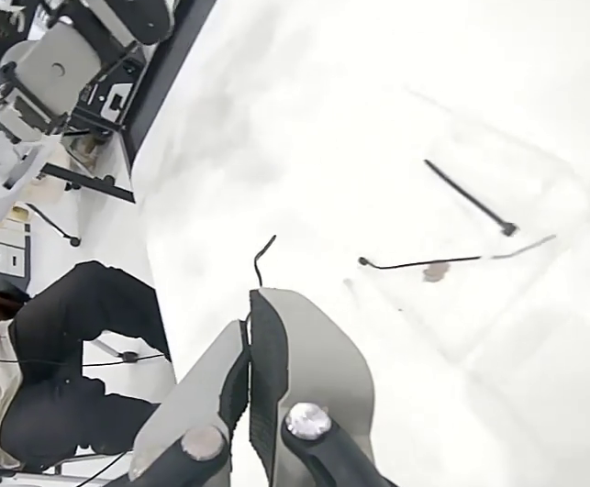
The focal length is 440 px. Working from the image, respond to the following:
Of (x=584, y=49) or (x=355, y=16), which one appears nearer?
(x=584, y=49)

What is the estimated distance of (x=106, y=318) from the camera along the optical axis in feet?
3.00

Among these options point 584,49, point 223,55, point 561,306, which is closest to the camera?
point 561,306

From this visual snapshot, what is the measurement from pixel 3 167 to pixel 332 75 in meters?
0.32

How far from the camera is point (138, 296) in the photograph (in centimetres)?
94.0

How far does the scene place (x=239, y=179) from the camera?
0.38 metres

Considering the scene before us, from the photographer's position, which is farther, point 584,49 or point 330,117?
point 330,117

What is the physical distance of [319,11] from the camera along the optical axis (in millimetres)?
352

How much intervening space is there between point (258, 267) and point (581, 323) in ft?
0.69

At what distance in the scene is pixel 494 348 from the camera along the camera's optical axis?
20.0cm

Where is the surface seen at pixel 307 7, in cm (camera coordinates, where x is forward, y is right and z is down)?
(36.5, 0.9, -18.2)

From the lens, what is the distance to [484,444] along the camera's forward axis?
0.19 metres

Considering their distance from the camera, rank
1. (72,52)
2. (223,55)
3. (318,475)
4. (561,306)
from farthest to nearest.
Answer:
(223,55) > (72,52) > (561,306) > (318,475)

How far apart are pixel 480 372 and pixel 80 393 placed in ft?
2.83

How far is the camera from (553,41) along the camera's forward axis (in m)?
0.22

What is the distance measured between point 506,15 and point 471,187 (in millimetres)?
93

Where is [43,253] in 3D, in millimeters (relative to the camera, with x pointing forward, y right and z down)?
(2480, -1473, 79)

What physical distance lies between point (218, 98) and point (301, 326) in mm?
378

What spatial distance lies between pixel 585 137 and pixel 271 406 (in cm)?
18.4

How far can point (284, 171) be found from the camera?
33.8 centimetres

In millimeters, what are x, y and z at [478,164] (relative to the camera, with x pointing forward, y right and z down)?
(230, 90, -37)

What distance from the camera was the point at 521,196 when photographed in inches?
8.27

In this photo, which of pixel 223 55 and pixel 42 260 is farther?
pixel 42 260
